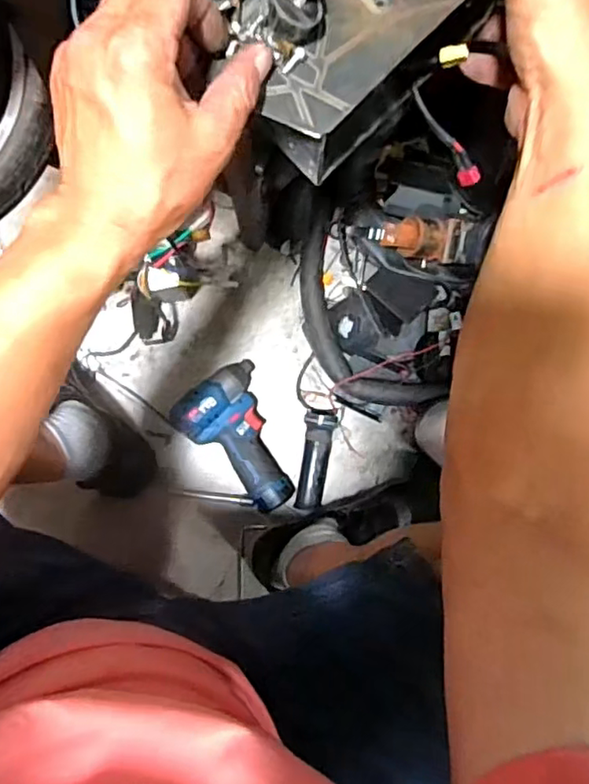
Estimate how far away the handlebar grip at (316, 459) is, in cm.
80.1
